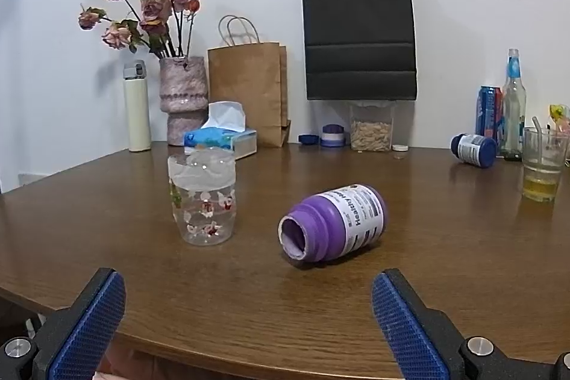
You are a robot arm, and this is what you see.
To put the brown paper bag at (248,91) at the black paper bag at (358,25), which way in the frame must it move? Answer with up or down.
up
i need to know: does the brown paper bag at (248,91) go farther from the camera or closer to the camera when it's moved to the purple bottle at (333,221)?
closer
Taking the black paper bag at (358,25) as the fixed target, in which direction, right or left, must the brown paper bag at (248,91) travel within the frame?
right
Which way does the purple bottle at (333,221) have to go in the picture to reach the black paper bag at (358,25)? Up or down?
up
